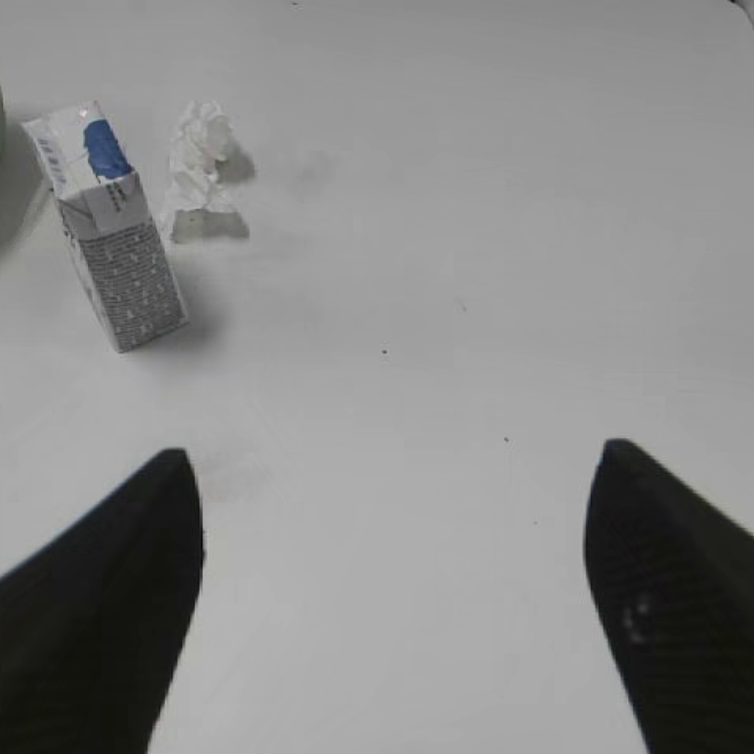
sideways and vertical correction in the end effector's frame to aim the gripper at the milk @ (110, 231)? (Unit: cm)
The gripper should go 12.3 centimeters to the left and 2.2 centimeters down.
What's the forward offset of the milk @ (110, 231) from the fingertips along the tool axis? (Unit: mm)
Approx. 237 millimeters.
